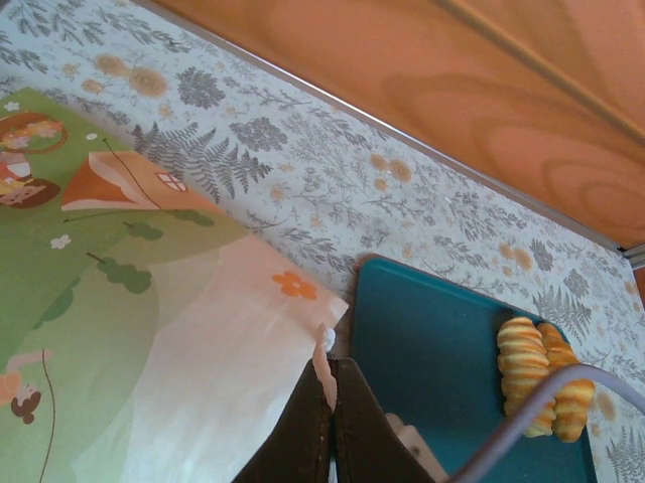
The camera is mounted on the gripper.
Question: which one closer to camera, the point at x=428, y=252 or the point at x=585, y=203?
Answer: The point at x=428, y=252.

Question: I want to know how far the point at x=392, y=378 is from the point at x=191, y=23.
Answer: Approx. 52.0 cm.

Question: How far back from the lens is the point at x=392, y=378?
Answer: Approx. 43.4 cm.

Question: Is the point at x=191, y=23 less than 69 cm from the camera?
Answer: Yes.

Question: How far is the point at x=334, y=254 from me, looking through this camera?
Answer: Approx. 47.1 cm.

Question: How far away does the point at x=79, y=290 sit from the point where this was shot?
Answer: Approx. 25.3 cm.

Question: i need the depth for the point at x=224, y=251
Answer: Approx. 30.3 cm.

